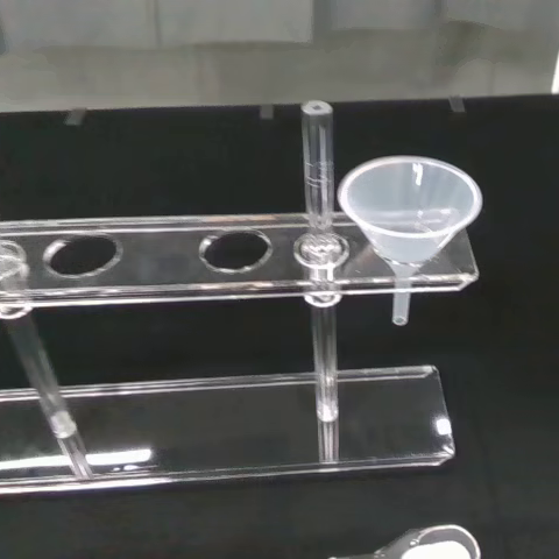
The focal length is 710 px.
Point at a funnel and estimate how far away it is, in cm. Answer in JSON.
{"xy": [410, 203], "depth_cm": 48.3}
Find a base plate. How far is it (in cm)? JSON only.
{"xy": [196, 430], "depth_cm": 58.1}
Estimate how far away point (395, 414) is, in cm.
59.5
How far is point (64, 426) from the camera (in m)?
0.557
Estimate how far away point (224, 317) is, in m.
0.681
